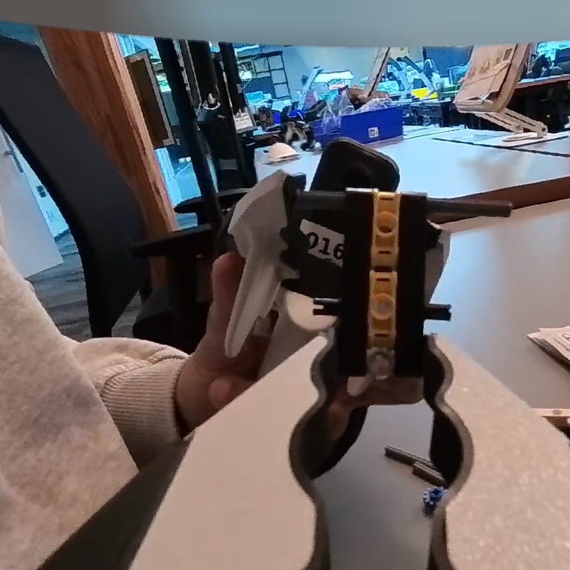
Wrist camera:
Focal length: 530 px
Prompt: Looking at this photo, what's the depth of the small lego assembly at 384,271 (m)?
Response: About 0.144 metres.

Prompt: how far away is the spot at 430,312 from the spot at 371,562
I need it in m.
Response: About 0.142 metres.

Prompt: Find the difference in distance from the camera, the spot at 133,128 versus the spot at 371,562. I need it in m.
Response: About 1.626 metres.

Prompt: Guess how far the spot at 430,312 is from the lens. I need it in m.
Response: About 0.143 metres.

